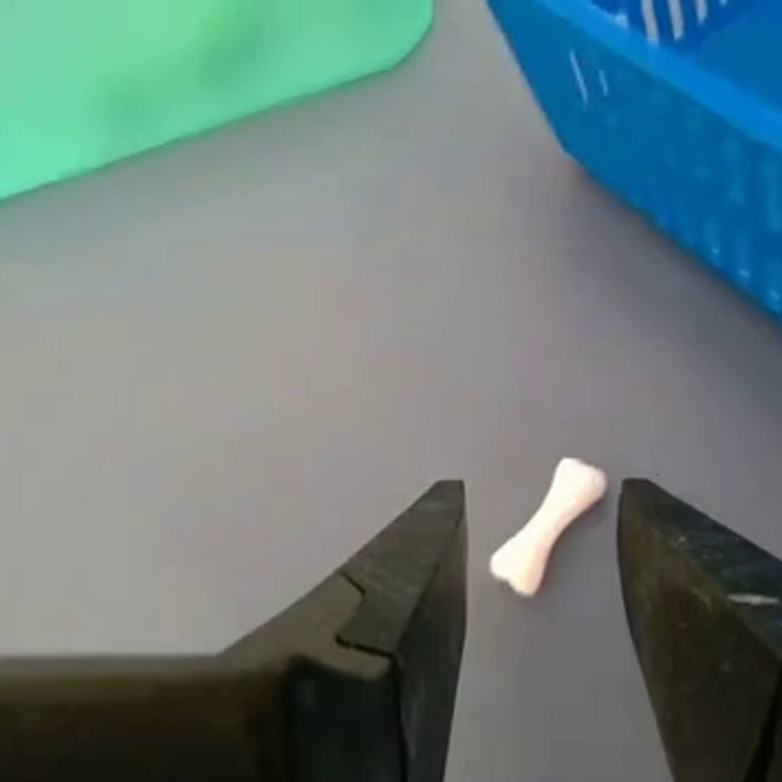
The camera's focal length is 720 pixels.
As seen in the photo, from the blue tray located at x=732, y=106 the gripper is off to the left.
If the robot picked up the white bone, it would carry it to the blue tray located at x=732, y=106 by moving it to the right in the frame.
Vertical direction in the photo, the white bone to the blue tray located at x=732, y=106: up.
